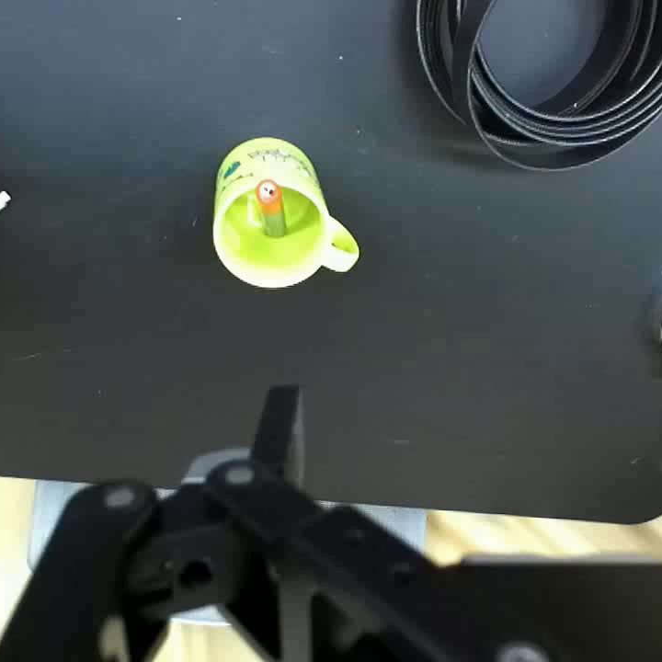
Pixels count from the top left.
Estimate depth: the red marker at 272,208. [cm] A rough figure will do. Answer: 48 cm
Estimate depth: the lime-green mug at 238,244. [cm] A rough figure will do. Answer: 54 cm
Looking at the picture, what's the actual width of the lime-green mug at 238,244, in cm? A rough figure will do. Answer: 9 cm
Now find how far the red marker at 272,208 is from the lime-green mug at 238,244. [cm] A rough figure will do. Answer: 8 cm
